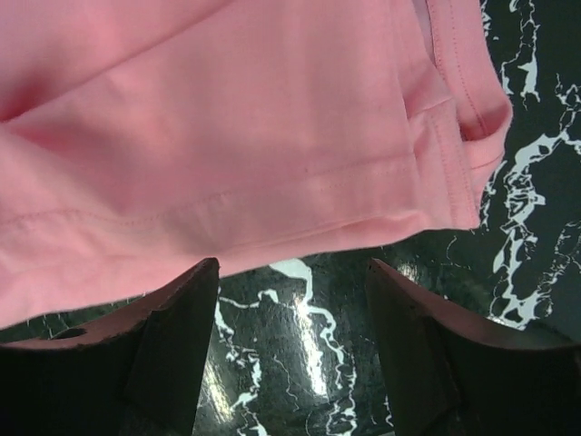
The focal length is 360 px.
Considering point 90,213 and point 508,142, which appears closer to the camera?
point 90,213

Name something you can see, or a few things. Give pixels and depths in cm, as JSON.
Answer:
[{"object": "shirt", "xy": [272, 163], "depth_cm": 14.8}]

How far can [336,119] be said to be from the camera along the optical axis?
0.475 ft

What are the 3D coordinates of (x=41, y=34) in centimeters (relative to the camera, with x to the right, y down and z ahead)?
(-8.7, -6.4, 12.1)

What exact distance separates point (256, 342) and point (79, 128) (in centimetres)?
14.6

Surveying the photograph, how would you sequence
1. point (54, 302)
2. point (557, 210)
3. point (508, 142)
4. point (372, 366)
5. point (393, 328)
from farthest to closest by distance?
point (372, 366)
point (557, 210)
point (508, 142)
point (54, 302)
point (393, 328)

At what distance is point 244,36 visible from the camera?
131 millimetres

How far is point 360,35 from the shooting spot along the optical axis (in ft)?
0.434

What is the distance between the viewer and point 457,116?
0.520 ft

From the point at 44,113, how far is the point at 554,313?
0.318 meters

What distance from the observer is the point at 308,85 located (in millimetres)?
138

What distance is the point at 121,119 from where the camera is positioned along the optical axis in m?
0.134

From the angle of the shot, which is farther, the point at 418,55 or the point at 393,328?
the point at 418,55

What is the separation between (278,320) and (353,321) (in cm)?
4.7

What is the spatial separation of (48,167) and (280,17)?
99 mm

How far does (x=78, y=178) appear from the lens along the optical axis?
0.430 feet

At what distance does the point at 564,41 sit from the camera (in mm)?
160

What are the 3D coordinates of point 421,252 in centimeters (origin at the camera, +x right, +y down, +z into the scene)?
(7.3, 1.8, 20.2)
